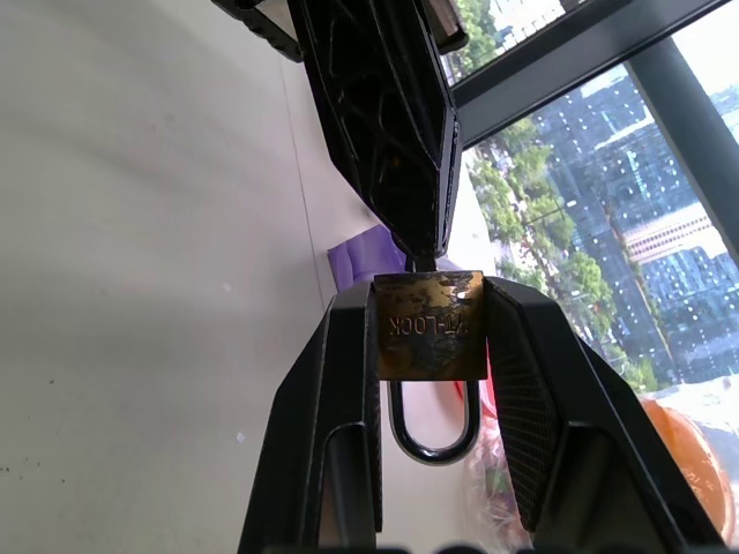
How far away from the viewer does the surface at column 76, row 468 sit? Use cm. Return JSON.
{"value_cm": 17.4}
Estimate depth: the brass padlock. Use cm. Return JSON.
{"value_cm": 9.5}
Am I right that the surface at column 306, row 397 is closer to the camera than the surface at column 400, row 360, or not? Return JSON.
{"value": true}
